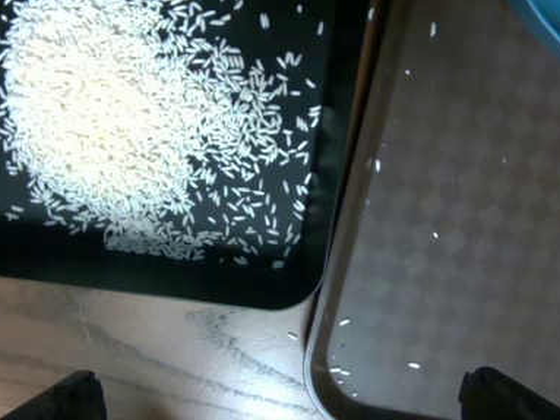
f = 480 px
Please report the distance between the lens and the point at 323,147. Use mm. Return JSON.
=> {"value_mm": 258}
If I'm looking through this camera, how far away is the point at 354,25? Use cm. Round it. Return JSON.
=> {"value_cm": 25}
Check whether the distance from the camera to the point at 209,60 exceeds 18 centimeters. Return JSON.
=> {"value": true}
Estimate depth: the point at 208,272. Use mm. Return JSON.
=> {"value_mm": 262}
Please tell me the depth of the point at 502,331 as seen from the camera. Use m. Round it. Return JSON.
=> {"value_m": 0.28}
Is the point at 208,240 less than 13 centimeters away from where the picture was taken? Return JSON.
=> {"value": false}
